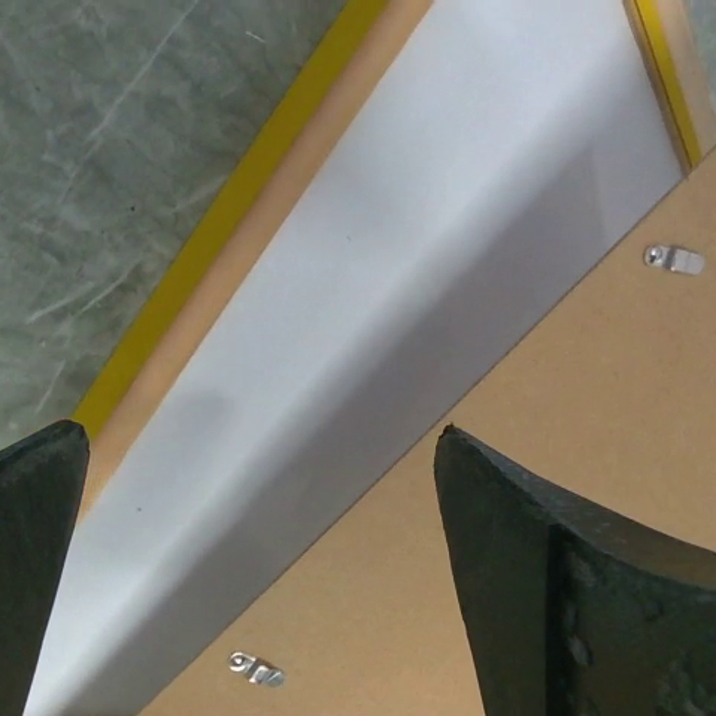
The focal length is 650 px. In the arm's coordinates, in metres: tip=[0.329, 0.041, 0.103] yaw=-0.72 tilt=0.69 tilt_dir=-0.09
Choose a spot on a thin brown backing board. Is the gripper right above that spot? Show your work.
Thin brown backing board: pixel (704, 396)
Where the gripper would land: (114, 304)
Offset right in the image: about 0.185 m
Offset up in the image: about -0.039 m
Image right, in the arm's axes = (cos(yaw), sin(yaw)) = (cos(-0.72), sin(-0.72)) = (0.752, -0.659)
Image up, in the arm's axes = (-sin(yaw), cos(yaw)) = (0.659, 0.752)
Move = offset right * image right + offset up * image up = 0.185 * (0.752, -0.659) + (-0.039) * (0.659, 0.752) = (0.113, -0.151) m
Target = tip + move = (0.329, 0.041) + (0.113, -0.151) = (0.442, -0.110) m
Distance to move = sqrt(0.113^2 + (-0.151)^2) = 0.189 m
Lined up (within 0.02 m)? 0.189 >= 0.02, so no
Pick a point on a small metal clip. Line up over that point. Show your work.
Small metal clip: pixel (673, 260)
Where the gripper would land: (114, 304)
Offset right in the image: about 0.179 m
Offset up in the image: about 0.008 m
Image right, in the arm's axes = (cos(yaw), sin(yaw)) = (cos(-0.72), sin(-0.72)) = (0.752, -0.659)
Image up, in the arm's axes = (-sin(yaw), cos(yaw)) = (0.659, 0.752)
Move = offset right * image right + offset up * image up = 0.179 * (0.752, -0.659) + 0.008 * (0.659, 0.752) = (0.140, -0.112) m
Target = tip + move = (0.329, 0.041) + (0.140, -0.112) = (0.469, -0.071) m
Distance to move = sqrt(0.140^2 + (-0.112)^2) = 0.179 m
Lined up to begin with (within 0.02 m)? 0.179 >= 0.02, so no
